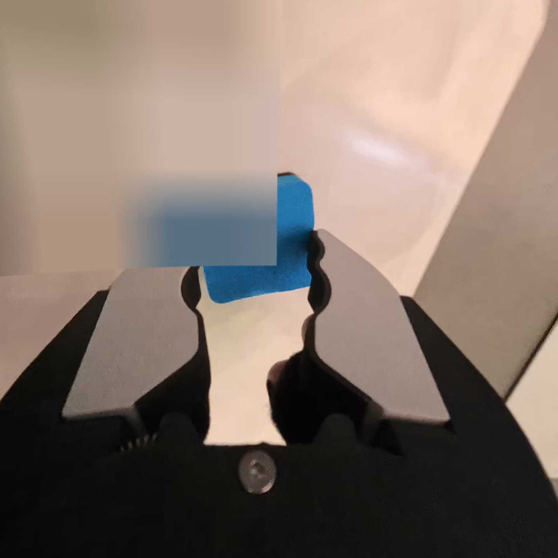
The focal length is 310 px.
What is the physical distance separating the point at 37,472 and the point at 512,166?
0.216 m

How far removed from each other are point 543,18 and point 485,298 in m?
0.143

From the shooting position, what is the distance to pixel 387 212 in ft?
0.532

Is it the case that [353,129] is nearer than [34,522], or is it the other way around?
[34,522]

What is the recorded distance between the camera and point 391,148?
0.148 m

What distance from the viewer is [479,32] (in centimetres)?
13.2

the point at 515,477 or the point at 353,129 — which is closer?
the point at 515,477

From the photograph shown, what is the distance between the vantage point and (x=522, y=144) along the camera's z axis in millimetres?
161

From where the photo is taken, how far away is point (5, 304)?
0.144 meters

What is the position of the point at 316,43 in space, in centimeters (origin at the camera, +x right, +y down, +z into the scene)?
(1.5, -9.8, 12.1)

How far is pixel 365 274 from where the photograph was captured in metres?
0.103

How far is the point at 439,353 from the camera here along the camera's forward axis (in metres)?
0.080

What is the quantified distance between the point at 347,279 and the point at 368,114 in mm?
86

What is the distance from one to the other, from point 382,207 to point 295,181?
0.192ft

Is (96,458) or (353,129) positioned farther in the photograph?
(353,129)

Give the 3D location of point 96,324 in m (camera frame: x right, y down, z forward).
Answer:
(-0.047, 0.011, 0.079)

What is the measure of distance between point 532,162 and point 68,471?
222mm

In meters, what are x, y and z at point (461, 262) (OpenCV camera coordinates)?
(0.104, -0.012, 0.187)

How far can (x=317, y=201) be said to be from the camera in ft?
0.500

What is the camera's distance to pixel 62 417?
6.0cm

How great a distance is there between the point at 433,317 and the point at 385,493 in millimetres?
169
